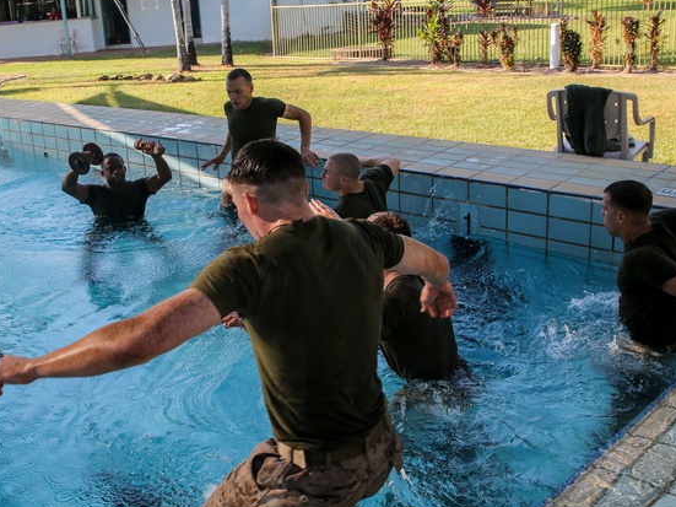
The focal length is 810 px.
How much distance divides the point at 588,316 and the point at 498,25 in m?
21.2

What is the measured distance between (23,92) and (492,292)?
15.5 metres

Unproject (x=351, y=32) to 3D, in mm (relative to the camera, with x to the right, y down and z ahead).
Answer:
(368, -6331, 23179)

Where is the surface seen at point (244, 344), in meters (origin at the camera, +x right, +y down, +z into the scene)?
(-0.67, 0.65, 5.73)

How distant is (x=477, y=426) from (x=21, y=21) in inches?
1215

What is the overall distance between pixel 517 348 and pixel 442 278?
2464mm

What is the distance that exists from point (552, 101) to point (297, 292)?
6.51 metres

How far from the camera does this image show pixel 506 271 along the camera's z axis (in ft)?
22.2

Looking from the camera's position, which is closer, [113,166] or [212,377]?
[212,377]

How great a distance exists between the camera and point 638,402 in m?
4.63

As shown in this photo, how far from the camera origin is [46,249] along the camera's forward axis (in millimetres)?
7963

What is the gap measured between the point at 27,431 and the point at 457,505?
262 cm

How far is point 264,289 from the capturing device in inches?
91.0

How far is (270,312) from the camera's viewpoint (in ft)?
7.75

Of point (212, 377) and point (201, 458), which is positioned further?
point (212, 377)

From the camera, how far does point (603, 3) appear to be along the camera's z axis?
35.4 meters

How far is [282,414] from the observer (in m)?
2.58

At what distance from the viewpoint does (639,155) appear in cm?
824

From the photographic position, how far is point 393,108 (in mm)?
12937

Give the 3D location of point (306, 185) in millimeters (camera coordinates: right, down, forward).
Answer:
(-103, -214, 2547)

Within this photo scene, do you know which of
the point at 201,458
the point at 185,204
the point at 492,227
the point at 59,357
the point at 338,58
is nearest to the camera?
the point at 59,357

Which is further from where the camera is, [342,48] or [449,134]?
[342,48]

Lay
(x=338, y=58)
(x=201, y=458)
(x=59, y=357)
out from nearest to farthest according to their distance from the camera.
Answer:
(x=59, y=357) < (x=201, y=458) < (x=338, y=58)
